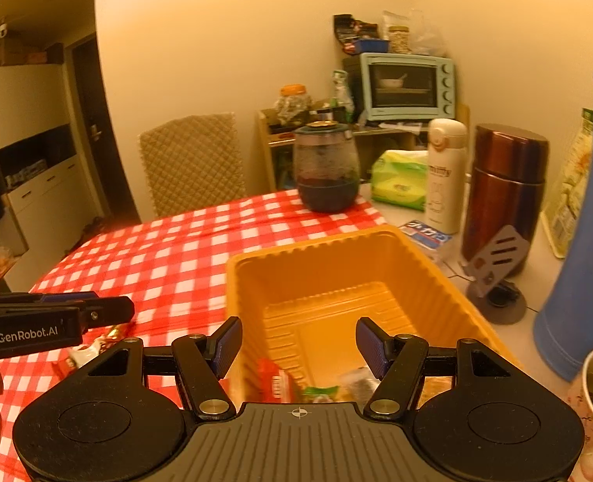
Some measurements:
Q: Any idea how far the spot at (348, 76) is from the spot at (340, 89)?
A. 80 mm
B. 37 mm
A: A.
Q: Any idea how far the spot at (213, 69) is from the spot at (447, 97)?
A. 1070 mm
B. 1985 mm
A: A.
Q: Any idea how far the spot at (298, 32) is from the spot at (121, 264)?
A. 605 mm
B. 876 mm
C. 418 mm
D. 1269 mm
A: D.
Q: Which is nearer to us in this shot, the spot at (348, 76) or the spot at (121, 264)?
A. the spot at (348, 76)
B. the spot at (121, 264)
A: B.
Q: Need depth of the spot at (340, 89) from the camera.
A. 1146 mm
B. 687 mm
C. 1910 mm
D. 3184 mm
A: A.
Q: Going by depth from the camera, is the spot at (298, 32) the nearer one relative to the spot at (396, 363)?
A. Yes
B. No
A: B.
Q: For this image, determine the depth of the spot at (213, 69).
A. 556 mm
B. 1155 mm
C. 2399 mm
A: B.
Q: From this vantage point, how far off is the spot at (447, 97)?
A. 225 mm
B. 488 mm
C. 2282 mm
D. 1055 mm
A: D.
